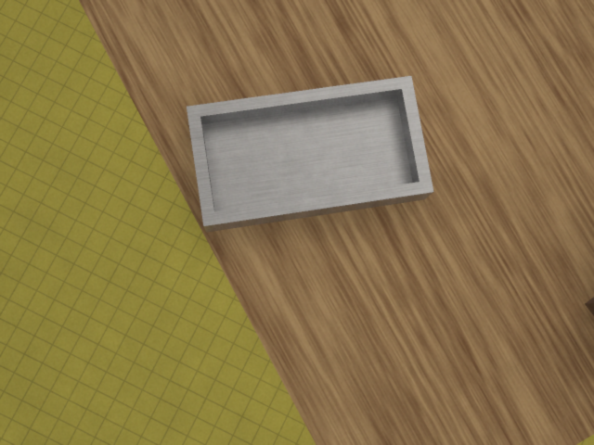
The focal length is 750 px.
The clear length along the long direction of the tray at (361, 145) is 0.094 m.
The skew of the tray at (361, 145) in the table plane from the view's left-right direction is 9 degrees.
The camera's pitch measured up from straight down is 10 degrees.
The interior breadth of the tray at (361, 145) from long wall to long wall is 0.045 m.
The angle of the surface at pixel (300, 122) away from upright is 90 degrees.
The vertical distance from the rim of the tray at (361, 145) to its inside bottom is 0.013 m.
